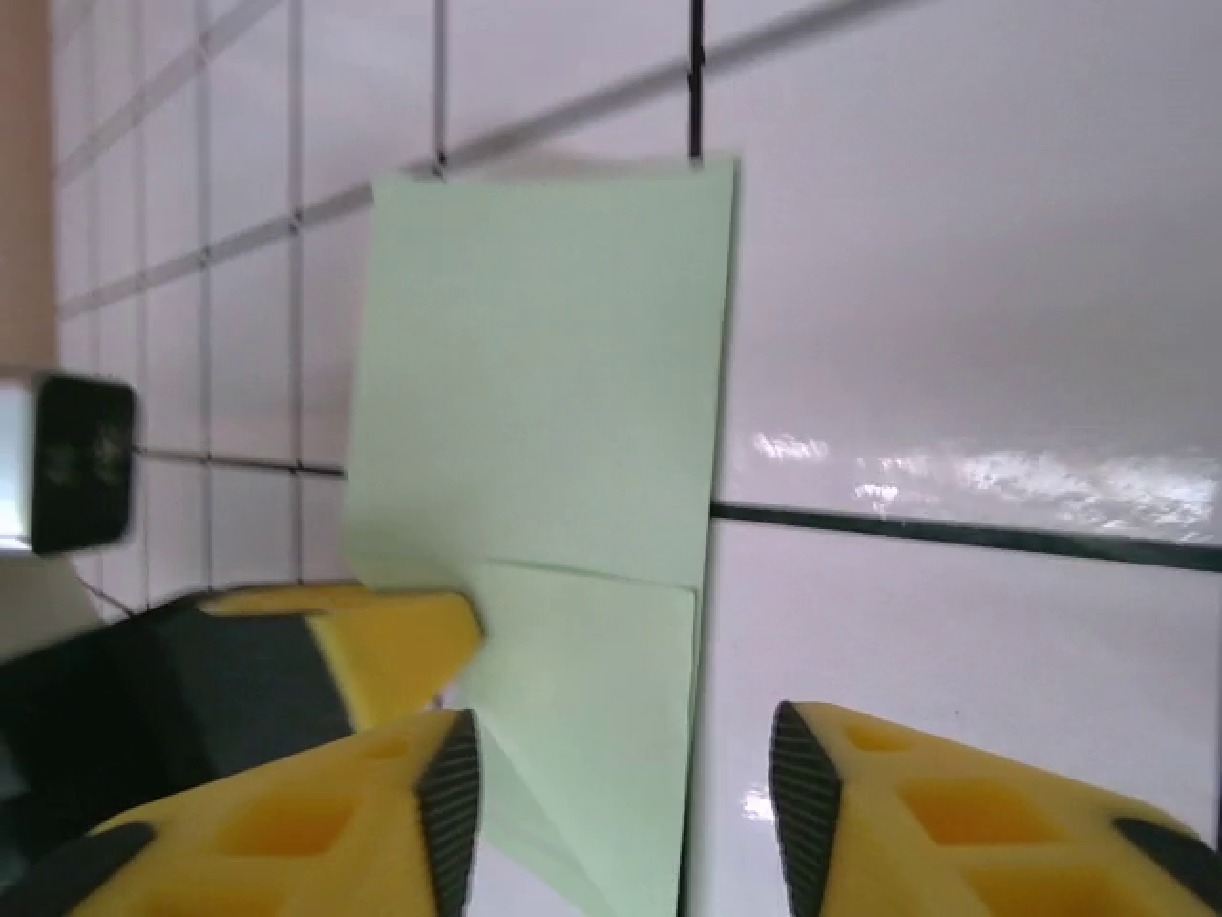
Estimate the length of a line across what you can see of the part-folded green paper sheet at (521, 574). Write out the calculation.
Actual size ≈ 19.3 cm
Edge pixels: (498, 846), (555, 184)
Size in the image = √((555 − 498)² + (846 − 184)²) = 664 px
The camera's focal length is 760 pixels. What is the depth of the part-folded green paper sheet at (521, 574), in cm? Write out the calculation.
Depth = focal length × actual size / size in the image = 760 × 19.3 / 664 = 22.1 cm
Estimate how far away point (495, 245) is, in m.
0.22
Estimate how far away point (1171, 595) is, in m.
0.11
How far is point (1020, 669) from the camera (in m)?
0.13
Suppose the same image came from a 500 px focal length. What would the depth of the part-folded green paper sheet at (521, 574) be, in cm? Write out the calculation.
Depth = focal length × actual size / size in the image = 500 × 19.3 / 664 = 14.5 cm
